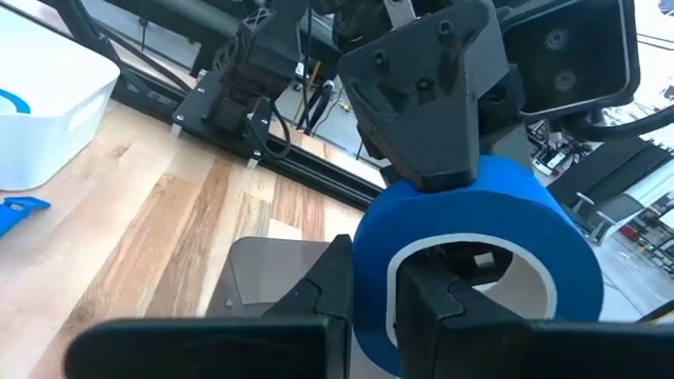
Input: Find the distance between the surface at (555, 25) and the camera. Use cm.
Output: Estimated at 14.3 centimetres.
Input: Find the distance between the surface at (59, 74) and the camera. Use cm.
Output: Estimated at 32.4 centimetres.
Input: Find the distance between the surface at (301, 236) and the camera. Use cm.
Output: Estimated at 42.8 centimetres.
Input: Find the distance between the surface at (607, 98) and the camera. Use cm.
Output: Estimated at 14.6 centimetres.
